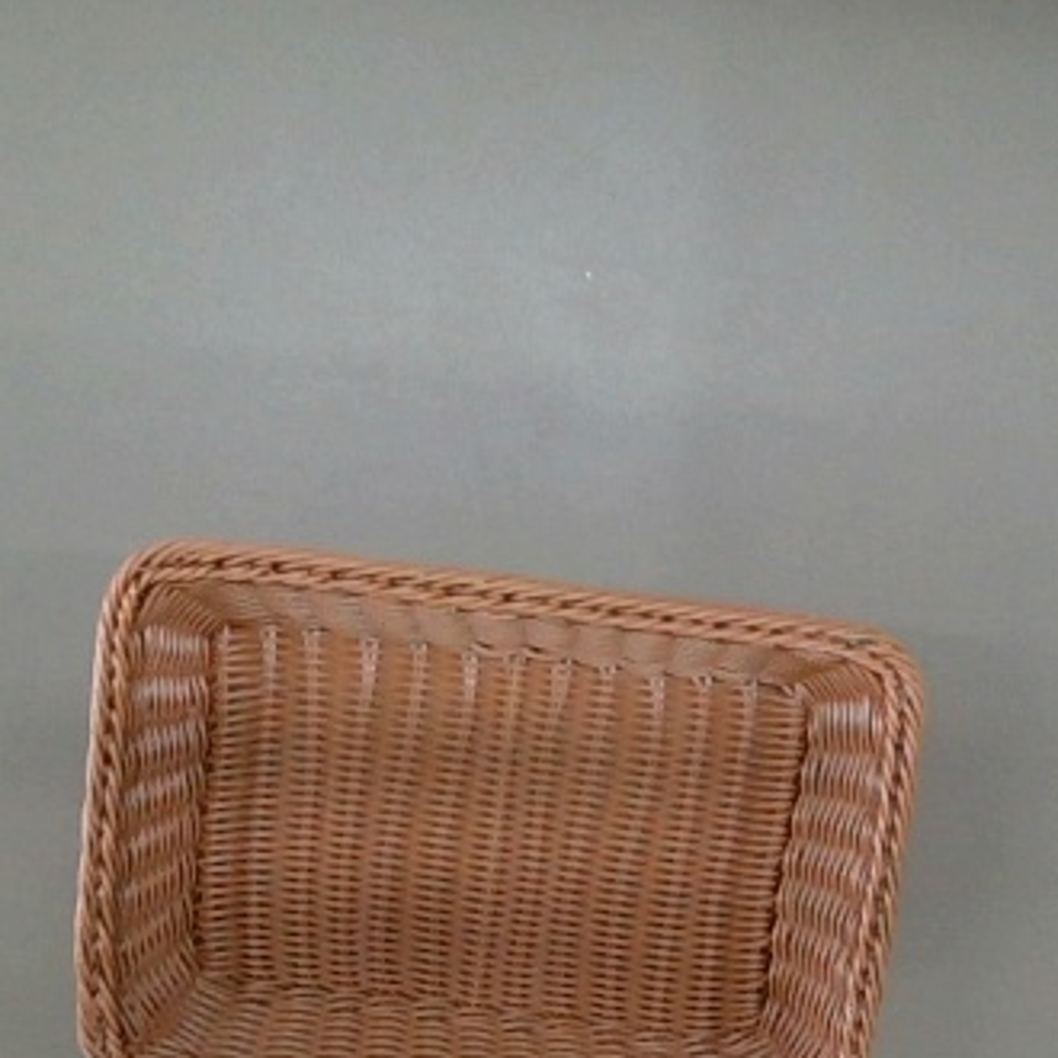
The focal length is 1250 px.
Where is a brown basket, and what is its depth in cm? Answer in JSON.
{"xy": [495, 857], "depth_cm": 58.5}
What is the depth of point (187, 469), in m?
0.56
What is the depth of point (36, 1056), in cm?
60.1
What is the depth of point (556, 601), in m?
0.51
